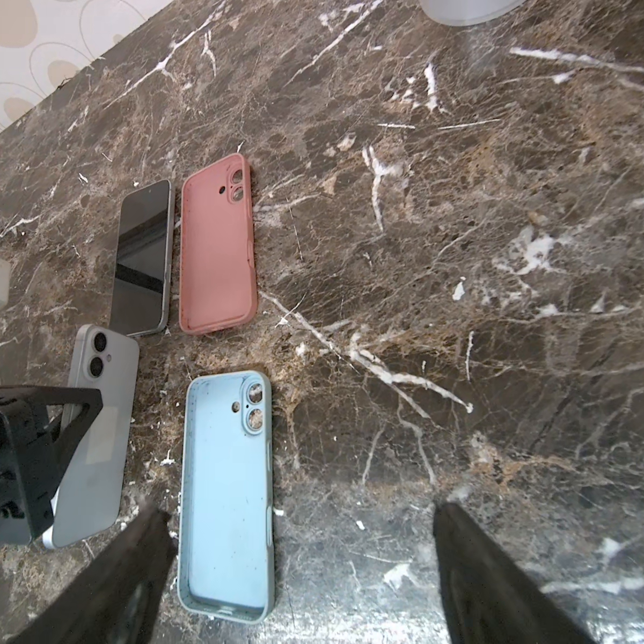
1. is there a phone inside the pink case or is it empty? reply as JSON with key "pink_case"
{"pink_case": "empty"}
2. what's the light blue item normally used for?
Protecting a phone
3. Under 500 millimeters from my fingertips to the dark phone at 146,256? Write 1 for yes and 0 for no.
1
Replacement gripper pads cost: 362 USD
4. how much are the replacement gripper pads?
362 USD
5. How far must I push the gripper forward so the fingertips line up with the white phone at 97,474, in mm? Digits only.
138
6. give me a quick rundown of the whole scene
Two phones and two phone cases, one pink and one light blue, lie on the left side of a brown marble-patterned surface with white veins. Black gripper parts show at the left and bottom edges, with one at the left by the silvery-white phone. The right side is mostly clear, apart from the base of a pale object at the top edge.
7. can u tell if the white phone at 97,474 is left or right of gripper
left
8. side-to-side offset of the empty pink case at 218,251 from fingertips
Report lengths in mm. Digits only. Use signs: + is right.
-74
